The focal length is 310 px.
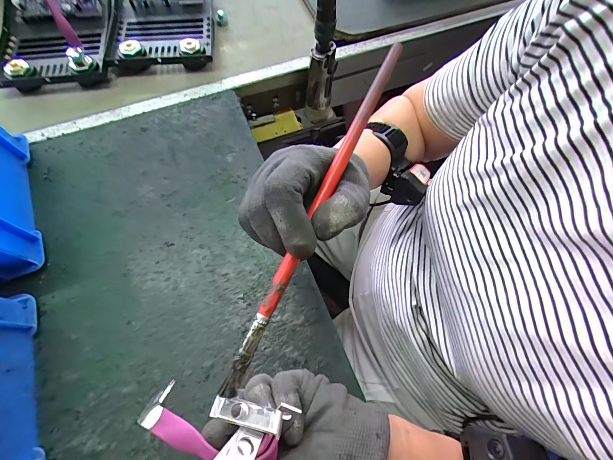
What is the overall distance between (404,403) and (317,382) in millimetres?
222

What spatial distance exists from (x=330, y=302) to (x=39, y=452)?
0.44 m

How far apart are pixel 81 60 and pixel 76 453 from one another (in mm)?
495

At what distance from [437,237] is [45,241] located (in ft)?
1.45

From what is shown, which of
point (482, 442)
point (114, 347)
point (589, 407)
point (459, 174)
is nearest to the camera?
point (589, 407)

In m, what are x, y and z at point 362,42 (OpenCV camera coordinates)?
(0.092, -0.305, 0.509)

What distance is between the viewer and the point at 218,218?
0.39 metres

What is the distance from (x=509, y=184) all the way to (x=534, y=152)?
0.083 ft

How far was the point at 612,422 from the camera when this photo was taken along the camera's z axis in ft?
0.56

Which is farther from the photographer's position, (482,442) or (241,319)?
(241,319)

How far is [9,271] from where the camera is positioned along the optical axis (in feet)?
1.12

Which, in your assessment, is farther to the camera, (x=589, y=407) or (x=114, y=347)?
(x=114, y=347)

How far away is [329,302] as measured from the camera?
24.26 inches

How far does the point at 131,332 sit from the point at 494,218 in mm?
369

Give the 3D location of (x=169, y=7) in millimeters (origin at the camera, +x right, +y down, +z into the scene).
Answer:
(-236, -385, 543)

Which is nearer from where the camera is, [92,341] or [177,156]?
[92,341]

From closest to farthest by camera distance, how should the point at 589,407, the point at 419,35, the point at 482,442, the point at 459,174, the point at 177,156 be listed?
the point at 589,407 → the point at 482,442 → the point at 459,174 → the point at 177,156 → the point at 419,35

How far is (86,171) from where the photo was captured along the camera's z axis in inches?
16.32

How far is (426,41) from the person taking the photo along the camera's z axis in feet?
1.81

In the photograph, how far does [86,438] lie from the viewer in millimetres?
301

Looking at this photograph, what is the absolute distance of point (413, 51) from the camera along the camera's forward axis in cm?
54.5

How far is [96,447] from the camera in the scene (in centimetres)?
29.8

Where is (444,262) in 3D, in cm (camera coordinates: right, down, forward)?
(12.5, 2.9, 28.3)
